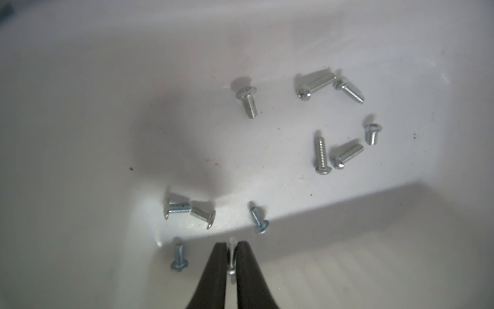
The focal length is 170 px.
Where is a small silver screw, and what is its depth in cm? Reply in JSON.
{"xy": [338, 161], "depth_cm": 11.2}
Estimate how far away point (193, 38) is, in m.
0.076
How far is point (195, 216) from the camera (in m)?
0.108
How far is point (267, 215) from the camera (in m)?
0.117
